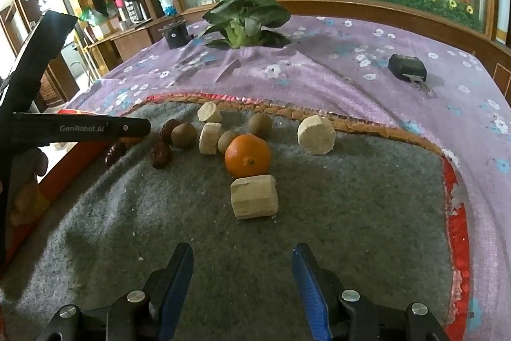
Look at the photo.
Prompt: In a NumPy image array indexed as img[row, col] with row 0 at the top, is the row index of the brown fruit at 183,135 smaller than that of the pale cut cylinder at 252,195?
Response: Yes.

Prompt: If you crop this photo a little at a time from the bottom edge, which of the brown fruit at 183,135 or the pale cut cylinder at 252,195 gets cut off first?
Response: The pale cut cylinder.

